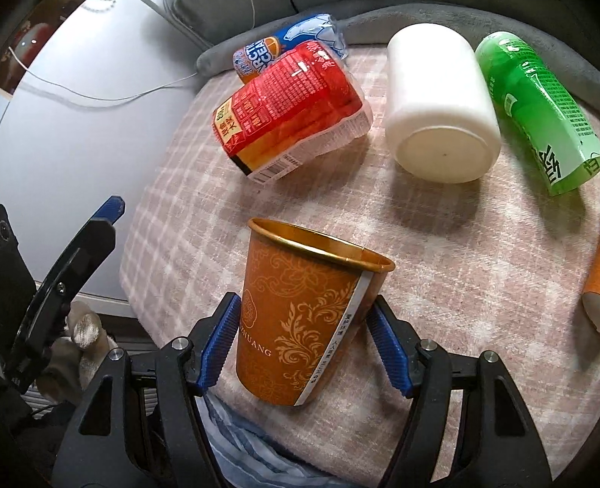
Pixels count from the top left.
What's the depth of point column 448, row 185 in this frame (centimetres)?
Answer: 13.1 centimetres
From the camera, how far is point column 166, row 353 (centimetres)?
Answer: 6.5 centimetres
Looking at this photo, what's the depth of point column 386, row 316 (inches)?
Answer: 3.7 inches
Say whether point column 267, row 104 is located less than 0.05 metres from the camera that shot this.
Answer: No
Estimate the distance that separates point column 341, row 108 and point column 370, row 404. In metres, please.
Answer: 0.182 metres
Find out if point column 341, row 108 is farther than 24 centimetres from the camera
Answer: No
